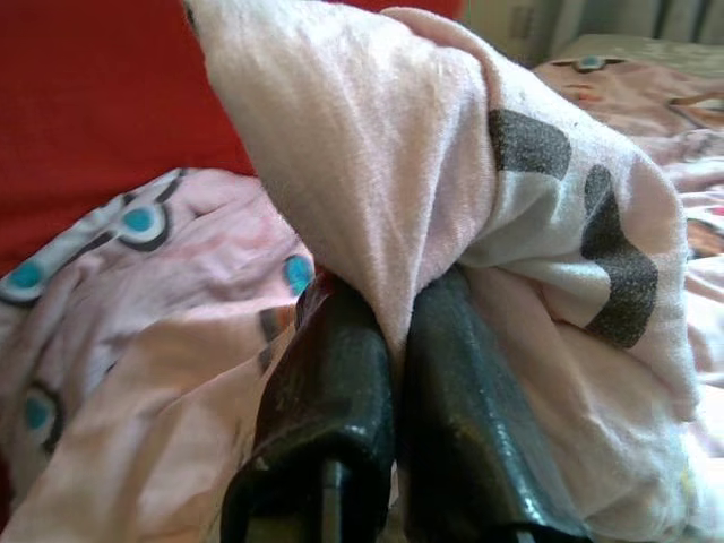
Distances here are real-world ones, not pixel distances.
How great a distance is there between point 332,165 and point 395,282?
19 millimetres

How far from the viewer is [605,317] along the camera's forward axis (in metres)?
0.095

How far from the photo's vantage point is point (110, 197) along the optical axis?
1.407 ft

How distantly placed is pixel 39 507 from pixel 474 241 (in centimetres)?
32.4

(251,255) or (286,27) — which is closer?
(286,27)

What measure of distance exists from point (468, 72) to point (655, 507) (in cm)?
10.9

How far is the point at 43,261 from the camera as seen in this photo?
0.393 meters

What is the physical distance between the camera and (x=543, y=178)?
0.260 ft

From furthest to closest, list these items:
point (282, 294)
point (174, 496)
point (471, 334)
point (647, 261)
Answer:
point (282, 294) → point (174, 496) → point (647, 261) → point (471, 334)

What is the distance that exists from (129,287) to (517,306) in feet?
1.197

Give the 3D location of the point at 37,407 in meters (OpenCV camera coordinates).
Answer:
(-0.260, 0.114, 0.369)

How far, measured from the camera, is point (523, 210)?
0.267ft

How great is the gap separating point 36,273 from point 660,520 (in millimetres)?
454

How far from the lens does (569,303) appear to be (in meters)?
0.096

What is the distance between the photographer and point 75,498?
0.898ft

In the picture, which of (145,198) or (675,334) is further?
(145,198)

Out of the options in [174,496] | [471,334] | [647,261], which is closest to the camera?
[471,334]

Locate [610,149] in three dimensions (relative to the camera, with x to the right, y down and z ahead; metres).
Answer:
(0.051, -0.024, 0.089)

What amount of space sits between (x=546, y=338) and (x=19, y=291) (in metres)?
0.438

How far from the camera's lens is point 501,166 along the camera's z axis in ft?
0.247

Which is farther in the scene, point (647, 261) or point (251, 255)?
point (251, 255)

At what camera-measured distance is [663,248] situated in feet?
0.301

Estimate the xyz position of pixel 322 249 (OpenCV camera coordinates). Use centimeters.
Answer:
(-0.5, -0.3, 7.0)
